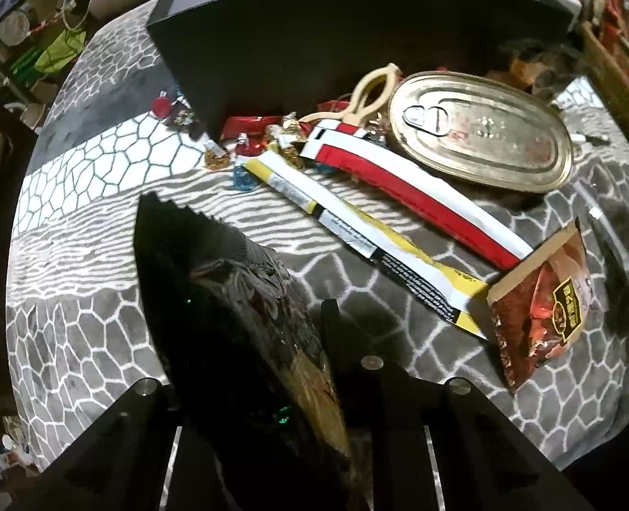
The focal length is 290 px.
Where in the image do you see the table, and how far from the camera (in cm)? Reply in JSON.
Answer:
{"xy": [83, 331], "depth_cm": 18.3}

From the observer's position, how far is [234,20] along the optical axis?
113 millimetres

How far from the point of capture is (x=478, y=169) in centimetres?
15.3

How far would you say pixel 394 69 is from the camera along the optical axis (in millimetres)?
158

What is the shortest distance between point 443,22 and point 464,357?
0.217 meters

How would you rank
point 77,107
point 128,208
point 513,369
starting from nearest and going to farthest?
1. point 513,369
2. point 128,208
3. point 77,107

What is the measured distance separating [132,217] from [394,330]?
21.7cm

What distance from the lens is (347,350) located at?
93 mm

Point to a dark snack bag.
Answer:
(228, 302)

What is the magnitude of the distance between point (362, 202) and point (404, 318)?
8.1 cm

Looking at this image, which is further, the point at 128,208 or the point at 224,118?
the point at 128,208

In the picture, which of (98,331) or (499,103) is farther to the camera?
(98,331)

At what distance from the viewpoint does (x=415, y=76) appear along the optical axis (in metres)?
0.148

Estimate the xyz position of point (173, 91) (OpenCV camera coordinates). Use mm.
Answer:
(-148, -172, 242)

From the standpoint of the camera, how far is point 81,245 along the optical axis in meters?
0.203

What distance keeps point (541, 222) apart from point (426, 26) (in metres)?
0.161

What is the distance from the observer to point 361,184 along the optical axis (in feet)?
0.635

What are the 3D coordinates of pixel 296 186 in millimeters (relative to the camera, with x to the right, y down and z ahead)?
(-10, -42, 170)

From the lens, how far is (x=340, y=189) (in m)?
0.194
